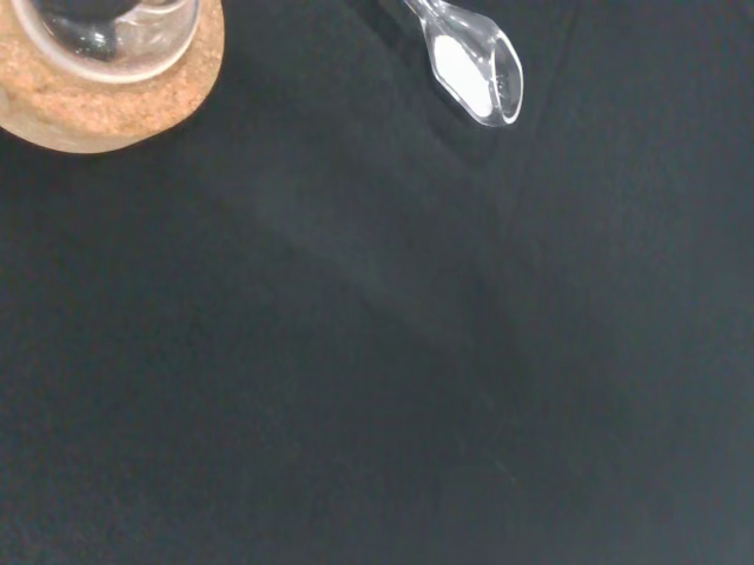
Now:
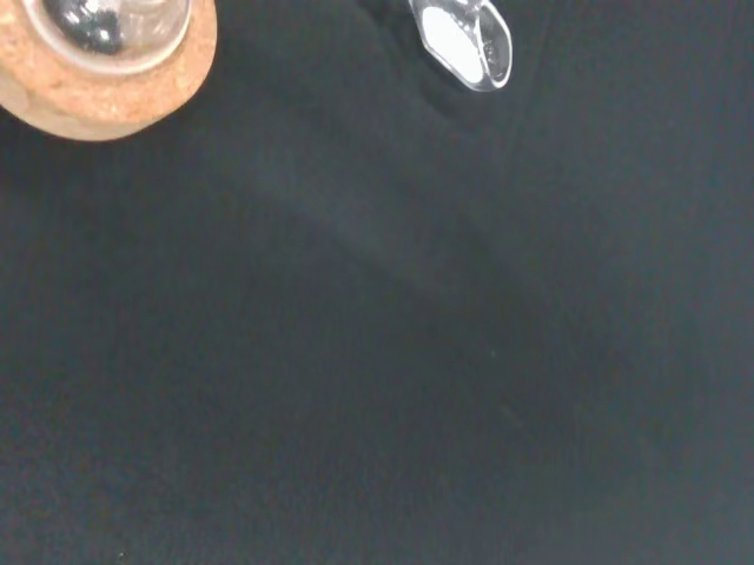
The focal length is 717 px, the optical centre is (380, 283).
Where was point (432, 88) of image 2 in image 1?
[441, 120]
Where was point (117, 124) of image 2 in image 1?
[107, 136]
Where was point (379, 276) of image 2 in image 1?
[377, 315]
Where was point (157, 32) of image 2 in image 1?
[158, 41]
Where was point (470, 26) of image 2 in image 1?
[484, 58]
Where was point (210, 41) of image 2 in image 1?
[216, 54]
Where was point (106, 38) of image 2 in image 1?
[102, 43]
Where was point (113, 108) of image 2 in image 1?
[104, 119]
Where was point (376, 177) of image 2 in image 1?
[379, 209]
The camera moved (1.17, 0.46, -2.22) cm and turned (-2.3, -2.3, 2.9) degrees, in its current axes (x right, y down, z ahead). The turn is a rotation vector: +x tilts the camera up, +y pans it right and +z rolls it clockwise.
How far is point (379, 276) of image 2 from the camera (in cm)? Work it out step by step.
Same point in image 1: (377, 315)
Lens distortion: small
With the camera's turn undone = (377, 315) rotated by (2.3, 2.3, -2.9) degrees = (407, 286)
Parallax in x = 407 − 379 = 28 px
Pixels from centre = 407 − 380 = 27 px
Depth = (focal length × move right − pixels from centre × move ahead) ÷ parallax = (717 × 1.17 − 27 × (-2.22)) ÷ 28 = (838.89 − (-59.94)) ÷ 28 = 898.83 ÷ 28 = 32.1 cm
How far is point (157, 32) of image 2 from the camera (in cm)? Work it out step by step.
Same point in image 1: (158, 41)
Lens distortion: small
With the camera's turn undone = (158, 41) rotated by (2.3, 2.3, -2.9) degrees = (174, 23)
Parallax in x = 174 − 157 = 17 px
Pixels from centre = 174 − 380 = -206 px
Depth = (focal length × move right − pixels from centre × move ahead) ÷ parallax = (717 × 1.17 − (-206) × (-2.22)) ÷ 17 = (838.89 − 457.32) ÷ 17 = 381.57 ÷ 17 = 22.4 cm
